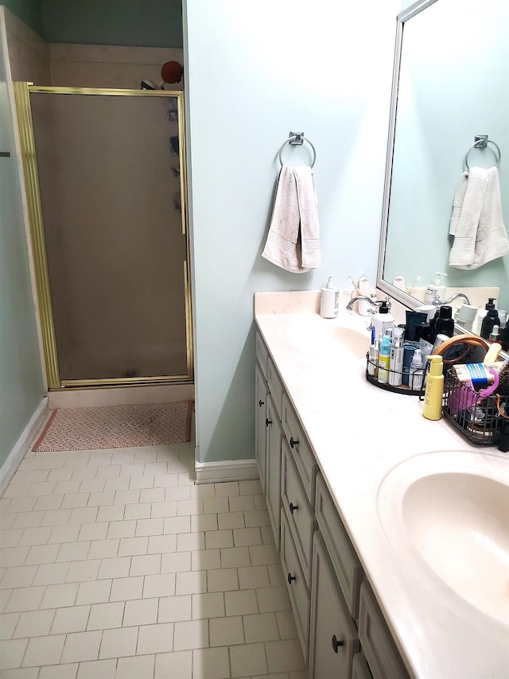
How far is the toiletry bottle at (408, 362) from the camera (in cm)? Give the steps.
Opposite edges: (410, 343), (405, 385)
Real size ≈ 11.8 cm
Apparent size = √((410 − 405)² + (385 − 343)²) = 42 px
Focal length ≈ 520 px
Distance = focal length × real size / apparent size = 520 × 11.8 / 42 = 146.1 cm
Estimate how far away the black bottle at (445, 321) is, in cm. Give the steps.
Opposite edges: (448, 305), (444, 335)
Real size ≈ 8.6 cm
Apparent size = √((448 − 444)² + (335 − 305)²) = 30 px
Distance = focal length × real size / apparent size = 520 × 8.6 / 30 = 149.1 cm
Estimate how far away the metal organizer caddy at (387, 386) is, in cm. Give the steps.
Opposite edges: (366, 368), (423, 384)
Real size ≈ 16.4 cm
Apparent size = √((423 − 366)² + (384 − 368)²) = 59 px
Distance = focal length × real size / apparent size = 520 × 16.4 / 59 = 144.5 cm
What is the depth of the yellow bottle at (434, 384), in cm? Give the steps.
Opposite edges: (436, 355), (431, 420)
Real size ≈ 16.1 cm
Apparent size = √((436 − 431)² + (420 − 355)²) = 65 px
Distance = focal length × real size / apparent size = 520 × 16.1 / 65 = 128.8 cm
